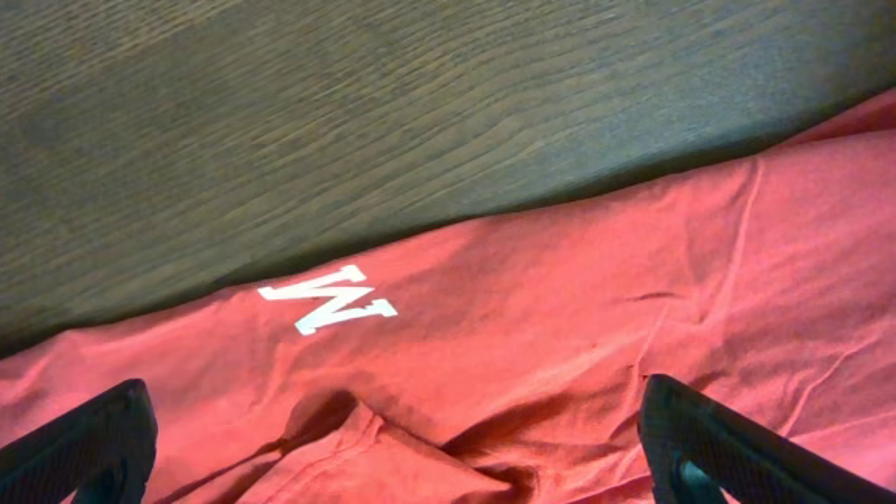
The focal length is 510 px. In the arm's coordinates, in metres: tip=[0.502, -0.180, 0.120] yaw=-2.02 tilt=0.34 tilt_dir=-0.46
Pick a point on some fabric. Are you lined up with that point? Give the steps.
Fabric: pixel (419, 374)
Going straight down, the gripper lands at: (396, 275)
Error right in the image ≈ 0.010 m
Error up in the image ≈ -0.041 m
Image right, in the arm's axes = (cos(yaw), sin(yaw)) = (cos(-2.02), sin(-2.02)) = (-0.434, -0.901)
Image up, in the arm's axes = (-sin(yaw), cos(yaw)) = (0.901, -0.434)
Move = error right * image right + error up * image up = 0.010 * (-0.434, -0.901) + (-0.041) * (0.901, -0.434) = (-0.041, 0.009) m
New position = tip + move = (0.502, -0.180) + (-0.041, 0.009) = (0.461, -0.171) m
Length of the move = sqrt((-0.041)^2 + 0.009^2) = 0.042 m
Lined up (within 0.02 m)? 0.042 >= 0.02, so no
